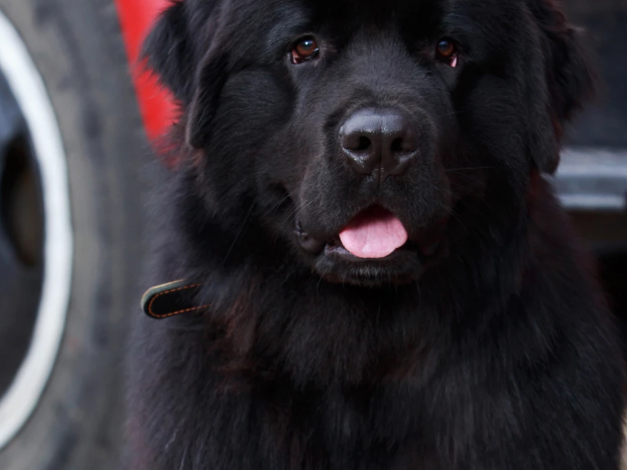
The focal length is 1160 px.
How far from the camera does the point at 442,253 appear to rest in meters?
2.26

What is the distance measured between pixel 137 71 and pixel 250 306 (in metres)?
0.74

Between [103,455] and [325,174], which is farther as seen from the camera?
[103,455]

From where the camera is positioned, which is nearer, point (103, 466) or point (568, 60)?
point (568, 60)

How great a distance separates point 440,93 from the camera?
2.25 m

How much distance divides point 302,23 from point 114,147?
83 cm

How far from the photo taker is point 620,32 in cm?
281

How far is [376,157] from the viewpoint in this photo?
2.06 metres

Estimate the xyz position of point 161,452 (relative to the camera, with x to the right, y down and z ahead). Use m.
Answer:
(-0.30, 0.43, 2.35)

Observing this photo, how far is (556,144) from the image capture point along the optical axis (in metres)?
2.30

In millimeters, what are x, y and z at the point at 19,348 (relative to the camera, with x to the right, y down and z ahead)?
(-765, 295, 3078)

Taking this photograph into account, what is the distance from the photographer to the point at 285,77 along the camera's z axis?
2305mm

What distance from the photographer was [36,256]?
10.4ft

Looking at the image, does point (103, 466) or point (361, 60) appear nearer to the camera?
point (361, 60)

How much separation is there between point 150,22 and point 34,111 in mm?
539

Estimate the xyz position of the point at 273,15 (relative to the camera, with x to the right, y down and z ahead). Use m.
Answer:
(-0.08, -0.43, 2.28)

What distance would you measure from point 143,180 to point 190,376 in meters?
0.65

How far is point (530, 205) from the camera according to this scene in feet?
7.88

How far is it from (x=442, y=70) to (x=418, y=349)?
1.84 feet

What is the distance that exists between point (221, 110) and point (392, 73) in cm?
37

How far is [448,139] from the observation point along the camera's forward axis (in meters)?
2.21
